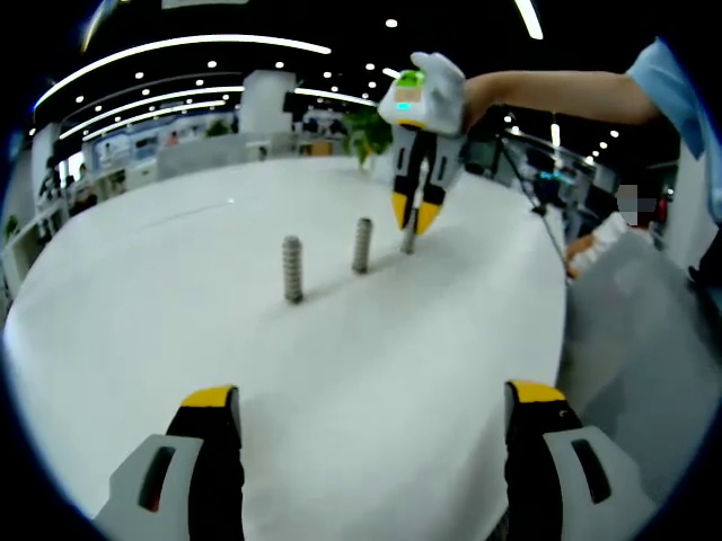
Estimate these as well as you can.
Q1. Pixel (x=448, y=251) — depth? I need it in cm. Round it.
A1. roughly 33 centimetres

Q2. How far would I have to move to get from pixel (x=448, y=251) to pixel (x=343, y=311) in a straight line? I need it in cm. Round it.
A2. roughly 20 centimetres

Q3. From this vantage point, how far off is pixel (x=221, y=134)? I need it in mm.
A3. roughly 2097 millimetres

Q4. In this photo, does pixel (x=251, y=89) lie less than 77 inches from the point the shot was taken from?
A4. nope

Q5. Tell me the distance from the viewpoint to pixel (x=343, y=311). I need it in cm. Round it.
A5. roughly 20 centimetres

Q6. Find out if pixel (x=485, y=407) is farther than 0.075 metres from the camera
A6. yep

